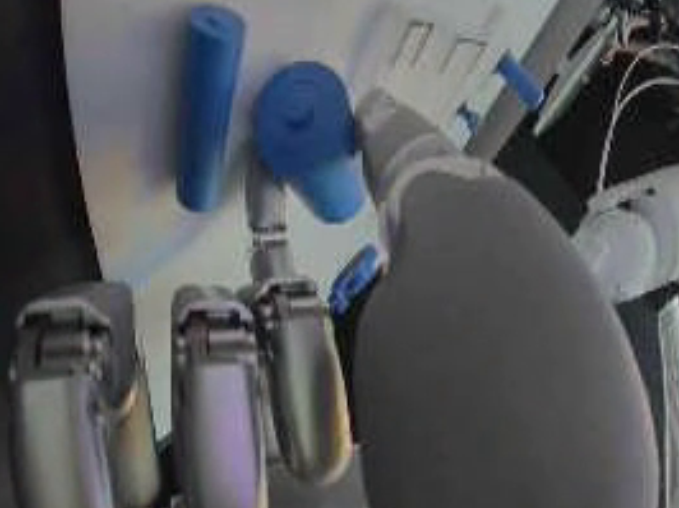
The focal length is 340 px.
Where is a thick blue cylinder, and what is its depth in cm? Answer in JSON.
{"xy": [215, 34], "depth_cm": 6.6}
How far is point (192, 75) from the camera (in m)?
0.07
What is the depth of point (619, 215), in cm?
32.3
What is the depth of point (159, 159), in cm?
9.6
